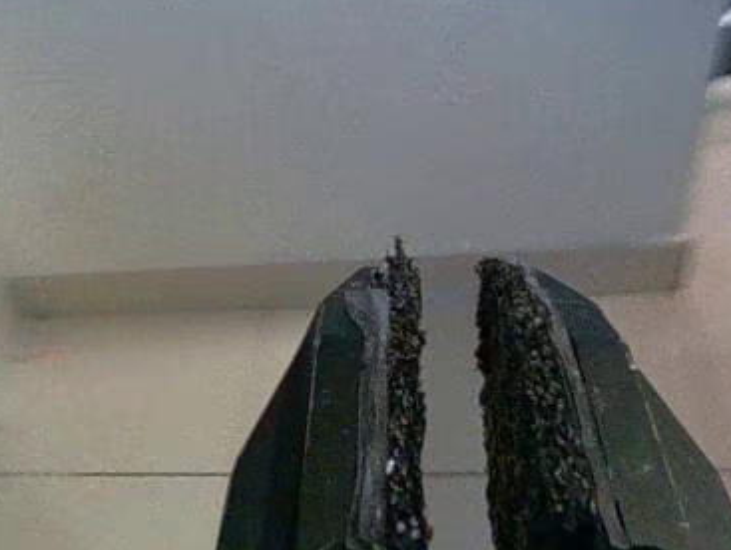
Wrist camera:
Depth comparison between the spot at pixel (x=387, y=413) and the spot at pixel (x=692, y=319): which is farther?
The spot at pixel (x=692, y=319)
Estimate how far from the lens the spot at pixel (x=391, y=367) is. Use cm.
Approximately 8.5cm
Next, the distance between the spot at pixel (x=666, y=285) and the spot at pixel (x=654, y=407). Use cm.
Approximately 98.4cm
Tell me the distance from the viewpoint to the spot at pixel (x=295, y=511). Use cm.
Approximately 7.0cm
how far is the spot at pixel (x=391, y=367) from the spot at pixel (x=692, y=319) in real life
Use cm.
Approximately 97.3cm
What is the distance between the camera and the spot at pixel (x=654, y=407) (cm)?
Approximately 8.0cm
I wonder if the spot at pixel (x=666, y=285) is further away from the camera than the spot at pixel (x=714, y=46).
Yes
